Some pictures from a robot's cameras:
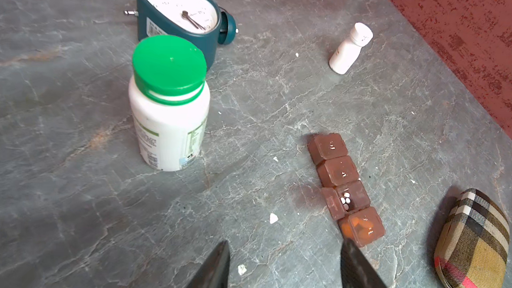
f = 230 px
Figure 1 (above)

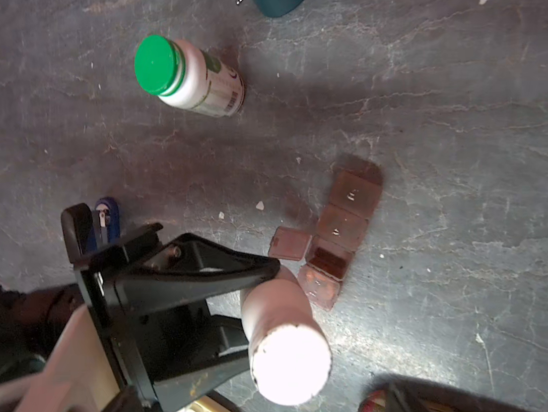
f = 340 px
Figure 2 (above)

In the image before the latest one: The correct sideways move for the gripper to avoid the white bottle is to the left.
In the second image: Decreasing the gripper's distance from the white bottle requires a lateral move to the left.
